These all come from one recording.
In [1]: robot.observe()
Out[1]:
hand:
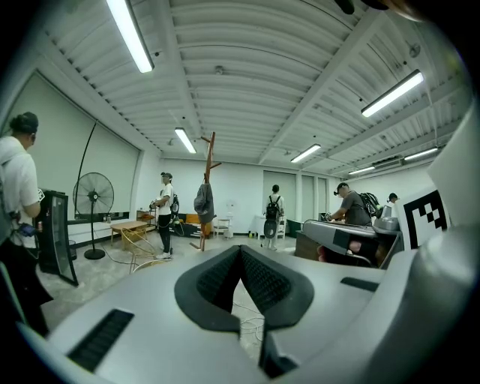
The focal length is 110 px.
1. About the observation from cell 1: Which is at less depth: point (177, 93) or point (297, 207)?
Comparing point (177, 93) with point (297, 207), the nearer to the camera is point (177, 93).
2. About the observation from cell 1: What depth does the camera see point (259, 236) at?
The z-distance from the camera to point (259, 236) is 4.83 meters.
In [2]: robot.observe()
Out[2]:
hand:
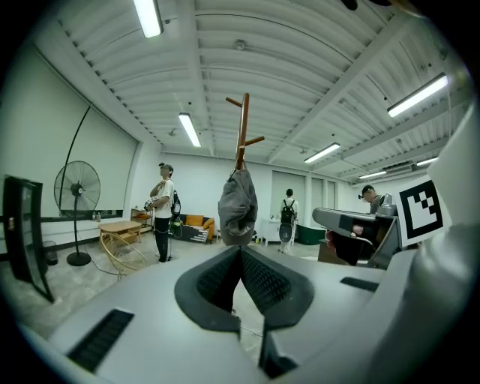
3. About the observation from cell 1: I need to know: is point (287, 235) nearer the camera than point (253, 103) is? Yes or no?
No.
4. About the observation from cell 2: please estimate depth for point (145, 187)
The depth of point (145, 187) is 4.06 meters.
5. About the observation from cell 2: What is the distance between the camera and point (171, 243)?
Point (171, 243) appears at a camera distance of 3.25 meters.
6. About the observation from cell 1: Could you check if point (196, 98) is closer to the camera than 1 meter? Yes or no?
No.
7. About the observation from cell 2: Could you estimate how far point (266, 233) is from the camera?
The range from the camera to point (266, 233) is 4.30 meters.
